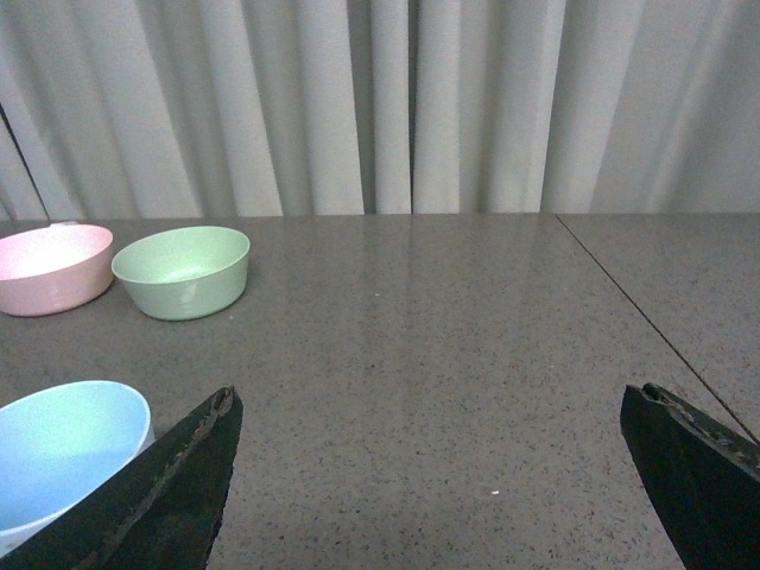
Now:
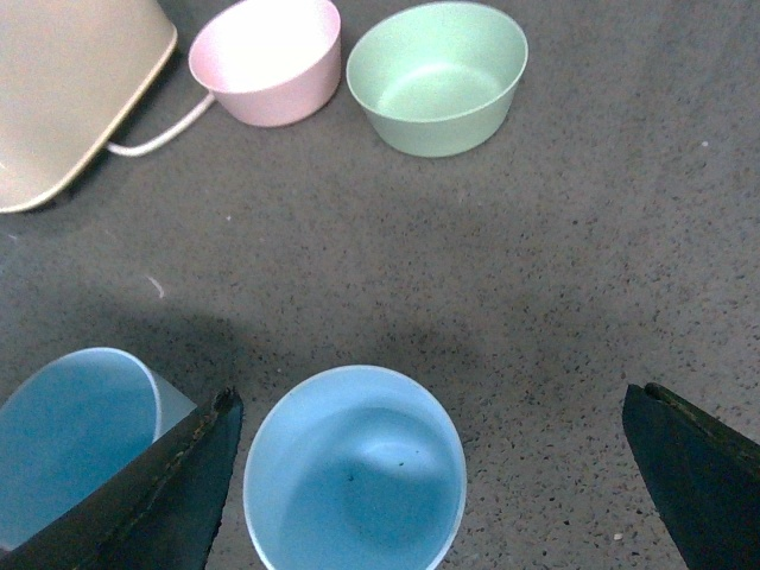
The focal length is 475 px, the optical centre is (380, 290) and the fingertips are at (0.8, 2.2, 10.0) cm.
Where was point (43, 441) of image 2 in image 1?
out of view
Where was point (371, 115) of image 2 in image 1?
[129, 288]
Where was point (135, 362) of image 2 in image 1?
out of view
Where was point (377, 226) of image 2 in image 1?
[130, 367]
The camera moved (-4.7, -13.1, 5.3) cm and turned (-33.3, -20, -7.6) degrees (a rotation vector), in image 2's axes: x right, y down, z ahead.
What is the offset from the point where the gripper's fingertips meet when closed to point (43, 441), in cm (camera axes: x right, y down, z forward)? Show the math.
In image 1: out of view, so can't triangulate
Depth ≈ 20.2 cm
Right of the camera ≈ -14.6 cm
Down from the camera ≈ 6.5 cm
Offset = (right, down, depth) - fingertips = (-14.6, 6.5, 20.2) - (0.8, 2.2, 10.0) = (-15.4, 4.3, 10.2) cm
Between the fingers? no
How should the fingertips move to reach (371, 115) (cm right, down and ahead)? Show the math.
In image 1: (129, 288)
Lens distortion: small
Corrected for the turn = (129, 288) rotated by (33.3, 20, 7.6) degrees = (311, -34)
Parallax in y = -34 - 115 = -149 px
Pixels from centre = -34 - 290 = -324 px
Depth = (focal length × move down - pixels from centre × move ahead) / parallax = (475 × (-13.1) - (-324) × 5.3) / (-149) = (-6222.5 - (-1717.2)) / (-149) = -4505.3 / (-149) = 30.2 cm
Right of the camera = (x - centre x) × depth / focal length = (371 - 380) × 30.2 / 475 = -0.6 cm
Down from the camera = (y - centre y) × depth / focal length = (115 - 290) × 30.2 / 475 = -11.1 cm
Offset = (right, down, depth) - fingertips = (-0.6, -11.1, 30.2) - (0.8, 2.2, 10.0) = (-1.4, -13.3, 20.2) cm
Between the fingers? no
